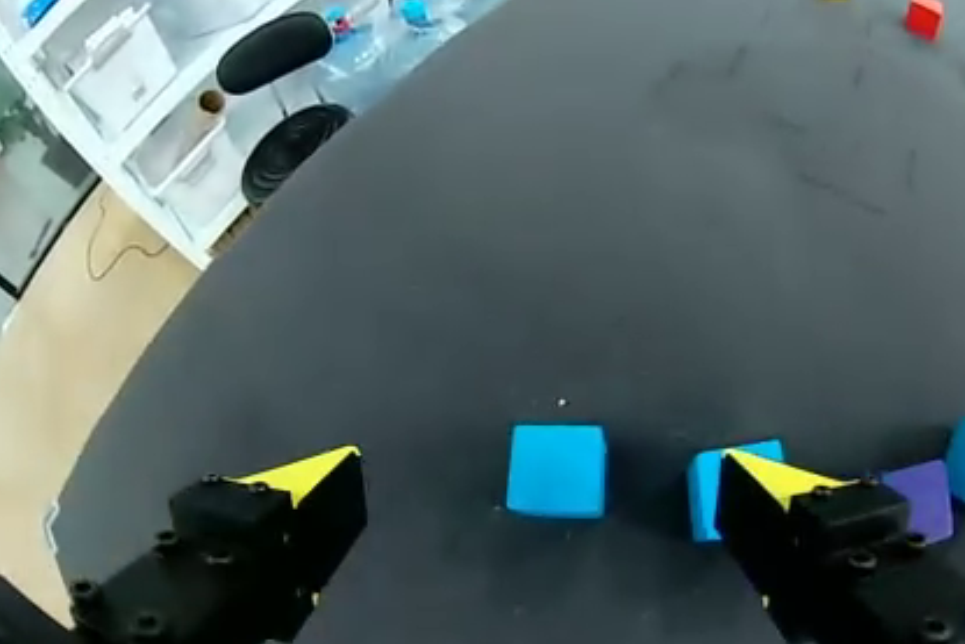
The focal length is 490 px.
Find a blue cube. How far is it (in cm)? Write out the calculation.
Location: (554, 477)
Edges: (510, 469), (606, 473)
Size in the image = √((606 - 510)² + (473 - 469)²) = 96 px
Physical size ≈ 3.1 cm
Distance = focal length × physical size / size in the image = 490 × 3.1 / 96 = 15.8 cm
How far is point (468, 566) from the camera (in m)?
0.164
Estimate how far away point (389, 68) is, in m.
1.092
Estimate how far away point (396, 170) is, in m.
0.286
